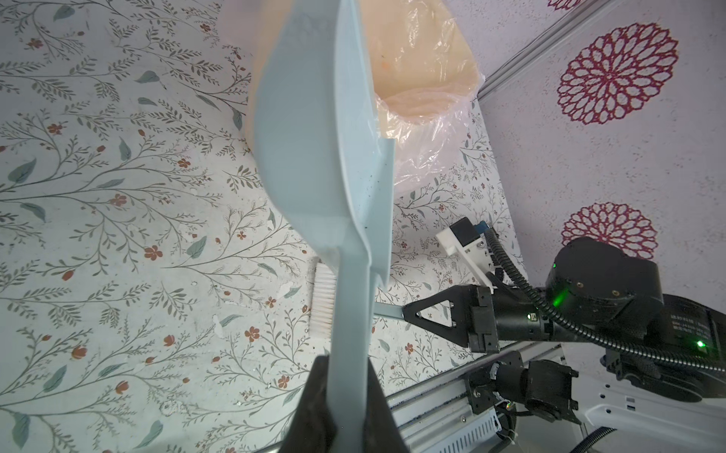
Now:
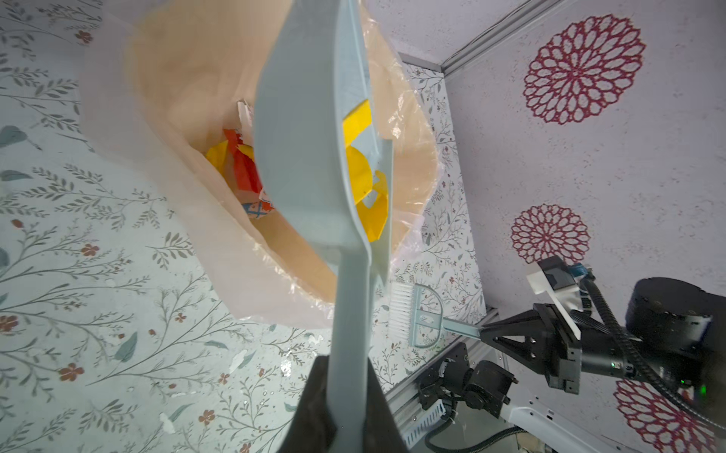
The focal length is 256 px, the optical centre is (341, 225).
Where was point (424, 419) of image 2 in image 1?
[472, 429]
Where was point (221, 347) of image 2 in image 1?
[272, 272]
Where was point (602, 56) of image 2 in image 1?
[635, 57]
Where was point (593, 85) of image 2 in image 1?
[630, 83]
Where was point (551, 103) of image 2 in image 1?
[588, 106]
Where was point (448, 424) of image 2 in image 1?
[505, 443]
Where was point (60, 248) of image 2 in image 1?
[165, 157]
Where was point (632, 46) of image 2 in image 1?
[663, 44]
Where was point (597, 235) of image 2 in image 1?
[665, 228]
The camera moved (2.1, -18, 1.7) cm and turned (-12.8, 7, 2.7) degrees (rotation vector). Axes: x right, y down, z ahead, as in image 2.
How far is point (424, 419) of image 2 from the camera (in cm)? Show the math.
In image 1: (472, 429)
Lens distortion: small, but non-square pixels can throw off triangulation
Depth by eye ≈ 58.4 cm
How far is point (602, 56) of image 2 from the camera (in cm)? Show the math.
In image 1: (635, 57)
Lens distortion: small, but non-square pixels can throw off triangulation
Depth by eye ≈ 55.5 cm
